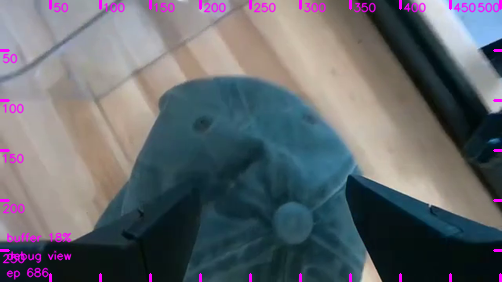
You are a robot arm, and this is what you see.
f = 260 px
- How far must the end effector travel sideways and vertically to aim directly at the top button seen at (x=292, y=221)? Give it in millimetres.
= 5 to the right / 16 down
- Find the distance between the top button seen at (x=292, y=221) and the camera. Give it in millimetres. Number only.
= 112
